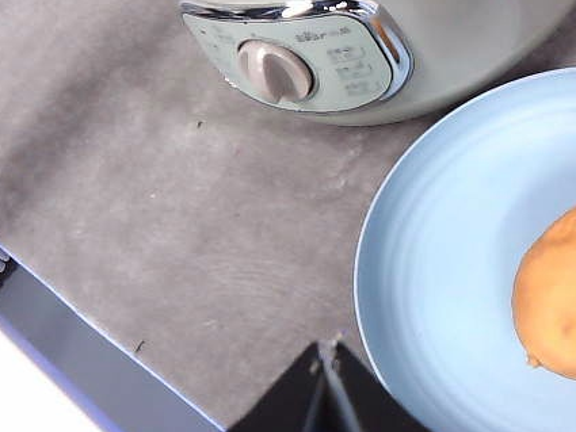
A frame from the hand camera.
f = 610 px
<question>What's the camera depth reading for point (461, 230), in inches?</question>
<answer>12.2 inches.</answer>
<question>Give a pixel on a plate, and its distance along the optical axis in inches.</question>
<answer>(451, 229), 12.3 inches</answer>
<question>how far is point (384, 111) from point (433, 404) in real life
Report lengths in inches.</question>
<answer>6.0 inches.</answer>
